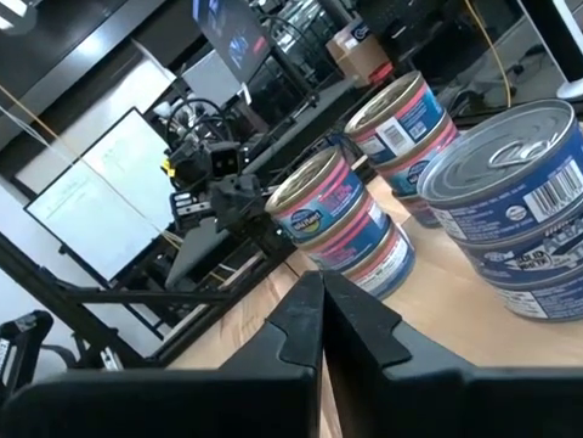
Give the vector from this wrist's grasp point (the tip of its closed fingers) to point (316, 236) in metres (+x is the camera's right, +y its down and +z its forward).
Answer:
(0.013, -0.003, 0.246)

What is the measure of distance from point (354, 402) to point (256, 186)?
514mm

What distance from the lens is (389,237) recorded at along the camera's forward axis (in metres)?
0.367

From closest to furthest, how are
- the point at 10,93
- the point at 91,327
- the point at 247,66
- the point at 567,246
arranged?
1. the point at 567,246
2. the point at 91,327
3. the point at 247,66
4. the point at 10,93

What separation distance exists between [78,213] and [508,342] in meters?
3.552

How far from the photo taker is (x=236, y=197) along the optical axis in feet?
1.790

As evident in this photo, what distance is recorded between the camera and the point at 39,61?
3.136 meters

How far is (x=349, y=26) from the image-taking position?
2296mm

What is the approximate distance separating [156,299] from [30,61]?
3.319m

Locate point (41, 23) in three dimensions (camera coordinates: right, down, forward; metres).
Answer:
(-1.983, -1.547, 3.096)

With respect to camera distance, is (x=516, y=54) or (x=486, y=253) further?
(x=516, y=54)

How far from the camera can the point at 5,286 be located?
3.001 metres

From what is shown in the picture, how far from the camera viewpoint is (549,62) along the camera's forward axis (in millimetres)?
2731

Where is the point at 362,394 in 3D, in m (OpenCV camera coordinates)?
(0.012, 0.031, 0.069)

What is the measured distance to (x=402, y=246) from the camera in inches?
14.84

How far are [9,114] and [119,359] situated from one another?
329.7 cm

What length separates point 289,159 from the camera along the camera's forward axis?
1.057 meters

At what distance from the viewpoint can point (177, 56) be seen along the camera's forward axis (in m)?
3.347

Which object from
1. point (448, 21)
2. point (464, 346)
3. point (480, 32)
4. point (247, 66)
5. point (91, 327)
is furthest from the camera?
point (480, 32)

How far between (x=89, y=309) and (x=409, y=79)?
734 mm

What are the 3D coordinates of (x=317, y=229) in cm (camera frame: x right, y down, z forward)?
(2.3, 0.9, 35.1)

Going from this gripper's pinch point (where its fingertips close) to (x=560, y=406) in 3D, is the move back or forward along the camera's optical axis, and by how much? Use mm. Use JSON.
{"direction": "back", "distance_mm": 73}

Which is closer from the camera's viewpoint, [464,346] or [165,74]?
[464,346]

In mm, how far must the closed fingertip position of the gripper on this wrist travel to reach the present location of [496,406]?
74

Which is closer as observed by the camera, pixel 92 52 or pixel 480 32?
pixel 480 32

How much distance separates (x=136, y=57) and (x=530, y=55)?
10.348 ft

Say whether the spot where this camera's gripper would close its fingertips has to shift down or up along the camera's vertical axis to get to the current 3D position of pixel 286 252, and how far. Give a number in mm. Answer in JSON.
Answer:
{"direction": "down", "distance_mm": 47}
